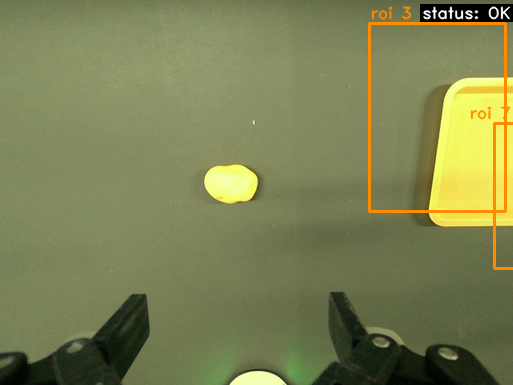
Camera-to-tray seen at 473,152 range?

0.570 m.

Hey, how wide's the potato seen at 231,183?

0.096 m.

